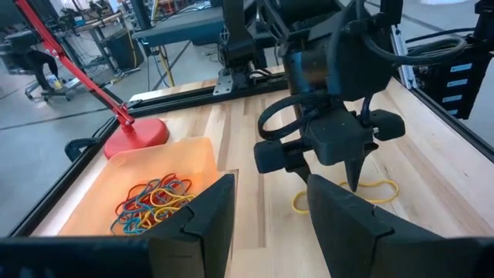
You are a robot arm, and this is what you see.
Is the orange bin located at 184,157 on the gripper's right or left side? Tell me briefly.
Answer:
Confirmed: left.
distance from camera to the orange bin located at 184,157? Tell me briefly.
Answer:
About 44.2 cm.
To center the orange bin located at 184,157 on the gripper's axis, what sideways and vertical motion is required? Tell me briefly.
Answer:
The gripper should go 12.6 cm left and 12.3 cm down.
